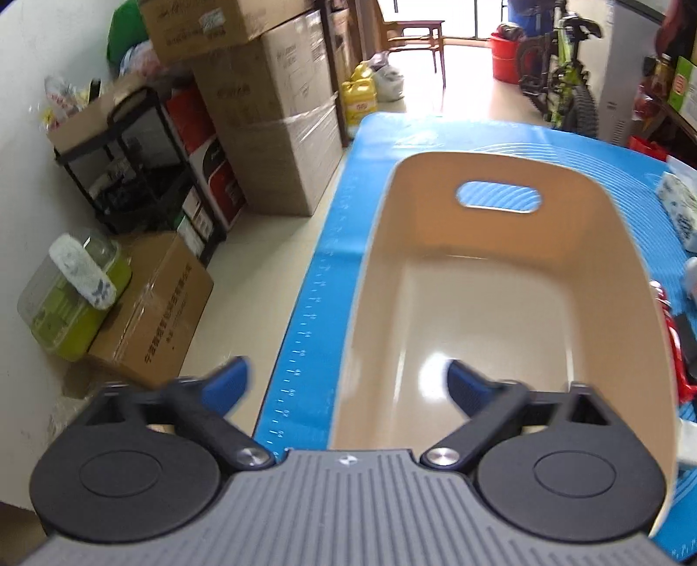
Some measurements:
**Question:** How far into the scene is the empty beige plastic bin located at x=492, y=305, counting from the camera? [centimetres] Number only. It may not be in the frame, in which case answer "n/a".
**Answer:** 29.1

